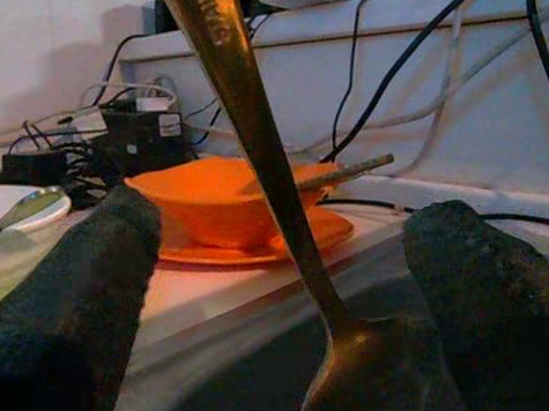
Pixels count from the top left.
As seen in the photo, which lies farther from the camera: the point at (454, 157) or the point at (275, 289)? the point at (454, 157)
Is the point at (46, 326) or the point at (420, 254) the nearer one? the point at (46, 326)
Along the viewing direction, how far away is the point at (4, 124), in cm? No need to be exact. ~73 cm
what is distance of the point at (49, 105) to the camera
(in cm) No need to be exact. ~77 cm
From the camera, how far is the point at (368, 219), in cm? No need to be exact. ~48 cm
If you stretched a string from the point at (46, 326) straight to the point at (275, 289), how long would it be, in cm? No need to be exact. ~28 cm
